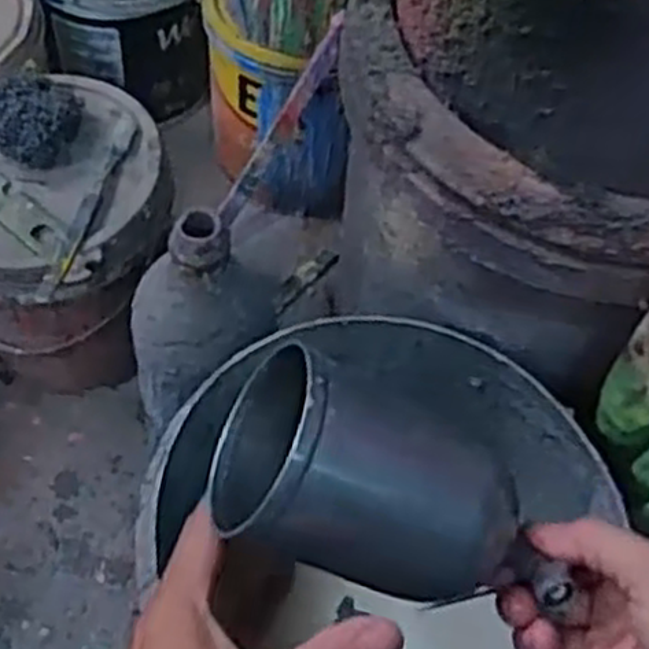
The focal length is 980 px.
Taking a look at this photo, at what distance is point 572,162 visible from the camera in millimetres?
480

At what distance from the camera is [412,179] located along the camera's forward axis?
54.4cm

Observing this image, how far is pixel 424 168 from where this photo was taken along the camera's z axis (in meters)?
0.532

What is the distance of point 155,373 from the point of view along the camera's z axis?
0.620 m

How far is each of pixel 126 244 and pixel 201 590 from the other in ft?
1.201

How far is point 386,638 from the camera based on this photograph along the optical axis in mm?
333

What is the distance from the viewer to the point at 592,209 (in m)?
0.490

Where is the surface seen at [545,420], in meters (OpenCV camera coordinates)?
(0.125, 0.054, 0.590)

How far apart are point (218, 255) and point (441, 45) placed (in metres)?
0.167

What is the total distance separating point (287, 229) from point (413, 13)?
43.9cm

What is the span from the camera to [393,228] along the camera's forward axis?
626mm

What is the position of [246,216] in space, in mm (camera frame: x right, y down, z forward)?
(-77, -105, 941)

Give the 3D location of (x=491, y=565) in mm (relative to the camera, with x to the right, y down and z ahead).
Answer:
(61, 90, 384)

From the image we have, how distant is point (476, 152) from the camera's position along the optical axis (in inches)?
19.94

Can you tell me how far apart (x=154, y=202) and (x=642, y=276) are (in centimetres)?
34.1

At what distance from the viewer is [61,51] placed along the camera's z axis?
918 millimetres

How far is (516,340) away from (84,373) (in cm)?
39.4
